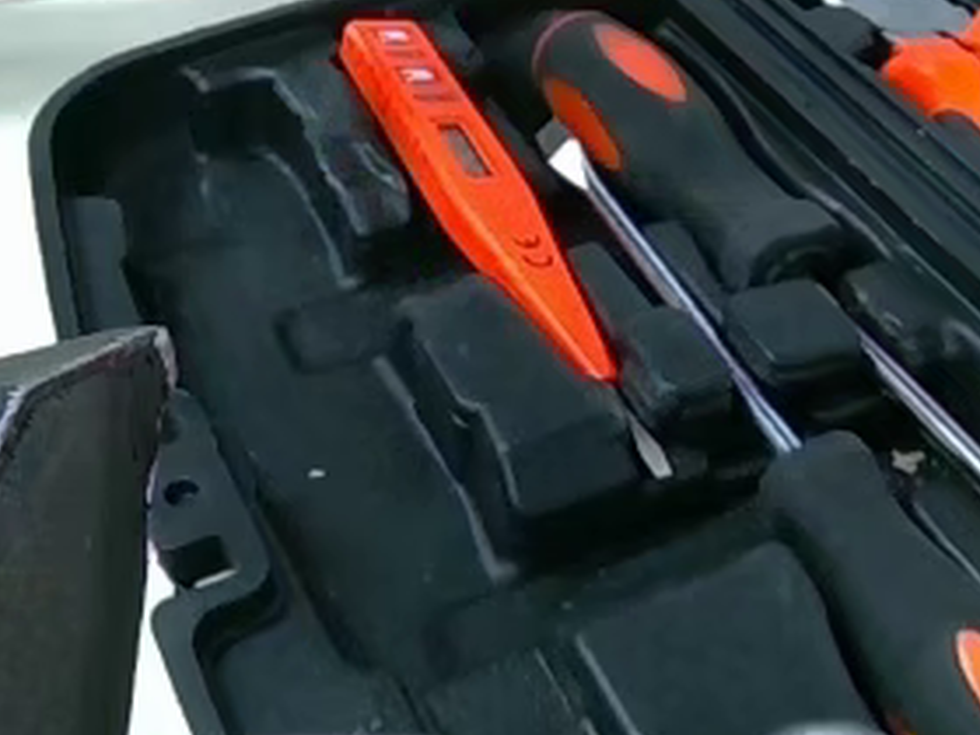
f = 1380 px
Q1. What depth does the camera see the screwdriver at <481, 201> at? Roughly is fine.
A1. Roughly 24cm

